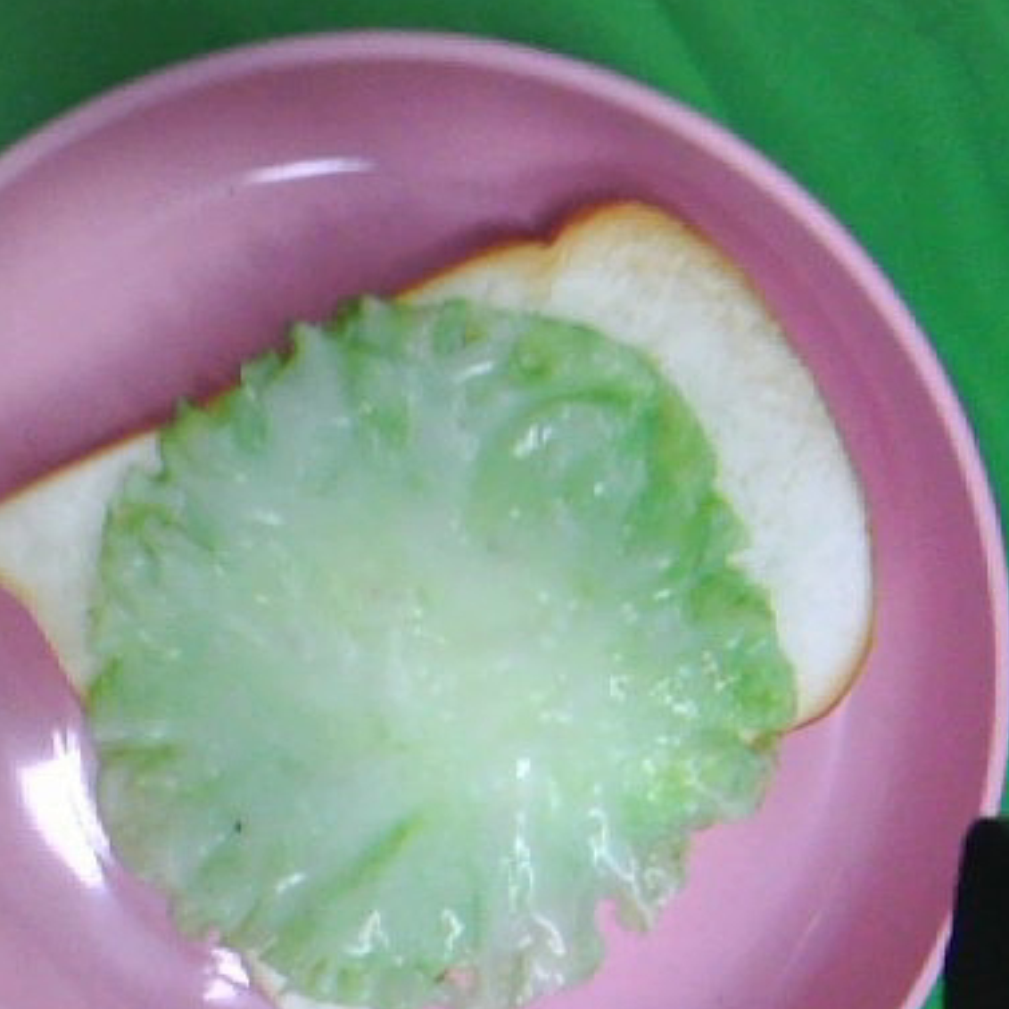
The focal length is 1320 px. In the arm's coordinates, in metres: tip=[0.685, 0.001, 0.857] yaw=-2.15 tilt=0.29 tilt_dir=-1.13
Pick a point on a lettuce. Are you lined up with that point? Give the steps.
Lettuce: at (442, 665)
Going straight down, the gripper lands at: (317, 707)
Offset right in the picture: about 0.020 m
Offset up in the picture: about 0.006 m
Picture right, in the arm's axes = (cos(yaw), sin(yaw)) = (cos(-2.15), sin(-2.15)) = (-0.547, -0.837)
Picture up, in the arm's axes = (-sin(yaw), cos(yaw)) = (0.837, -0.547)
Move = offset right * picture right + offset up * picture up = 0.020 * (-0.547, -0.837) + 0.006 * (0.837, -0.547) = (-0.006, -0.020) m
Goal = tip + move = (0.685, 0.001) + (-0.006, -0.020) = (0.679, -0.019) m
Distance to move = sqrt((-0.006)^2 + (-0.020)^2) = 0.021 m
Lined up (within 0.02 m)? 0.021 >= 0.02, so no
